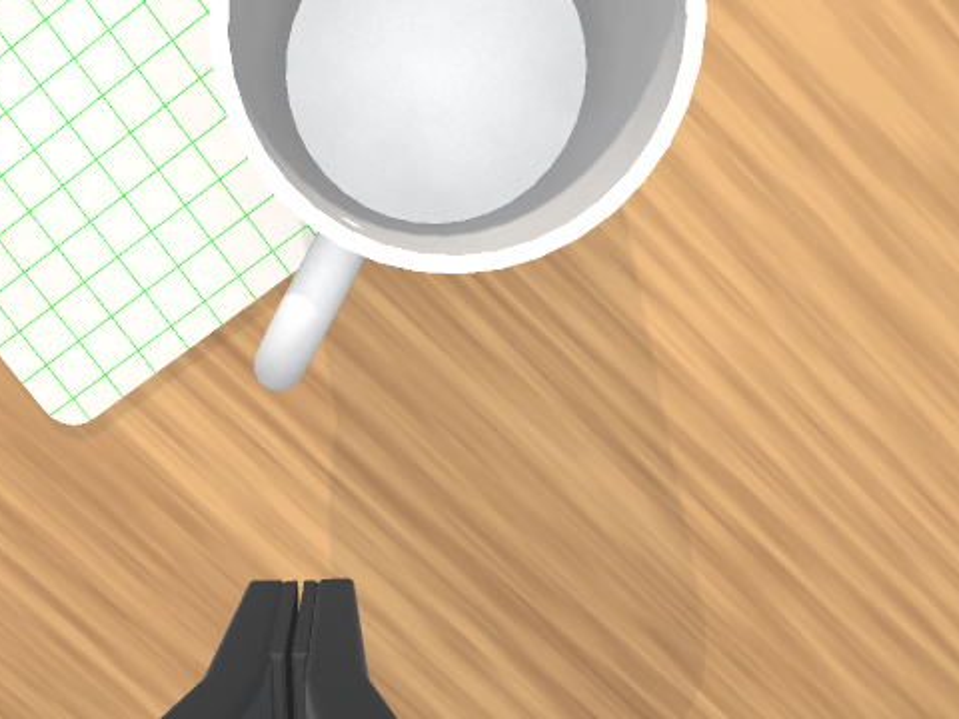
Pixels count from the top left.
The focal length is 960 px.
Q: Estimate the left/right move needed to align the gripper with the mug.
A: 2.7 centimeters right to line up with the mug.
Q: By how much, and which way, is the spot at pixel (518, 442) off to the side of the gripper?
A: 4.8 centimeters right.
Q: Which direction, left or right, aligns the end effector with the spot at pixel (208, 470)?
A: Easy: left.
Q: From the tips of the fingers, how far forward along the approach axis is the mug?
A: Roughly 12.3 centimeters.
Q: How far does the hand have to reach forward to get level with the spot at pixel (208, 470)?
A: Approximately 13.4 centimeters.
